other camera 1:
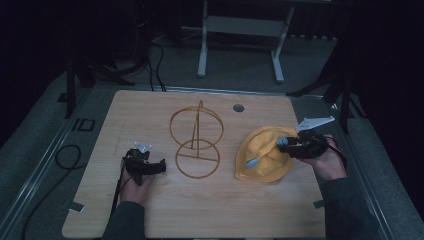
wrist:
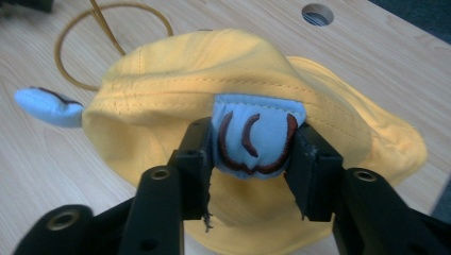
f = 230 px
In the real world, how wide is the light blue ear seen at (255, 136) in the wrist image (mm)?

about 31 mm

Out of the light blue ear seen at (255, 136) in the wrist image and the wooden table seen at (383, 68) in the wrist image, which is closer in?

the light blue ear

